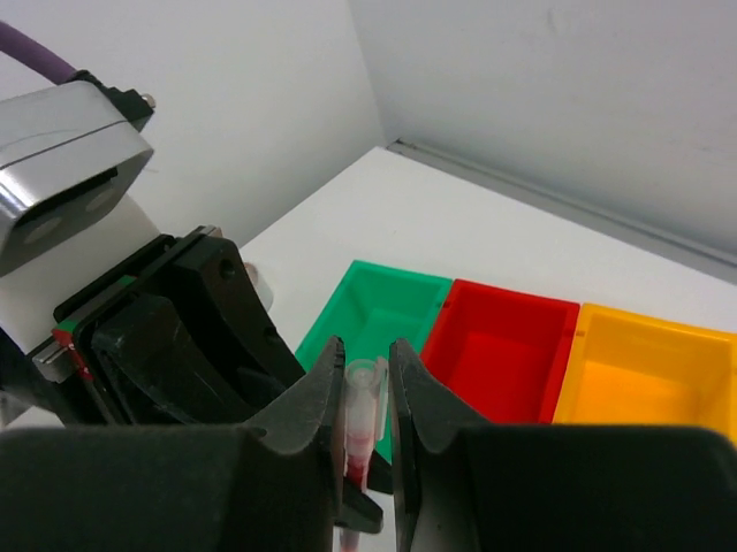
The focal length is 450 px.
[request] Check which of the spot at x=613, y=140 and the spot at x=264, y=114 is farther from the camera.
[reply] the spot at x=264, y=114
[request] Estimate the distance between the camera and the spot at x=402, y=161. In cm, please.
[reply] 75.5 cm
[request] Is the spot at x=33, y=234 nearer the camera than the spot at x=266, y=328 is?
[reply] yes
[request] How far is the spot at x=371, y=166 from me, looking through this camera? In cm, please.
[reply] 77.1 cm
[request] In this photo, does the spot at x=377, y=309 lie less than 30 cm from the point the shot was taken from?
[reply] no
